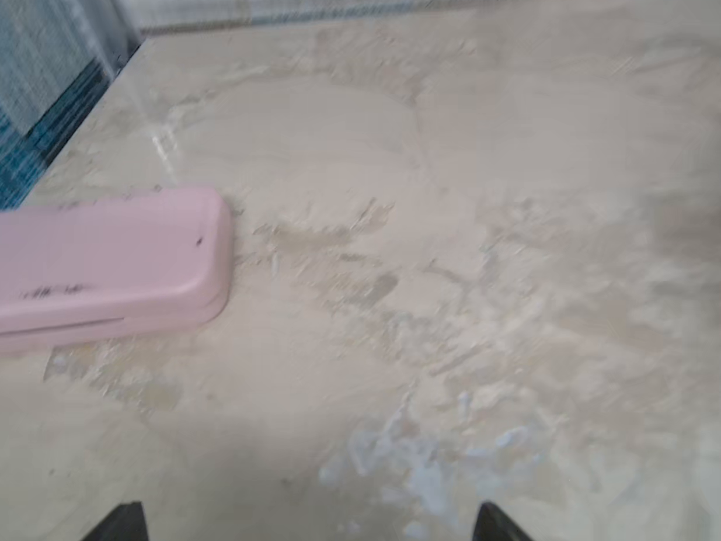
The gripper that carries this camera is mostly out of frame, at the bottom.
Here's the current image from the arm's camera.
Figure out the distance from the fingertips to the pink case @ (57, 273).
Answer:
Roughly 14.8 centimeters.
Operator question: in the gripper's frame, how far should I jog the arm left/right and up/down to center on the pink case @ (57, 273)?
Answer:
10.7 centimeters left; 2.0 centimeters up.
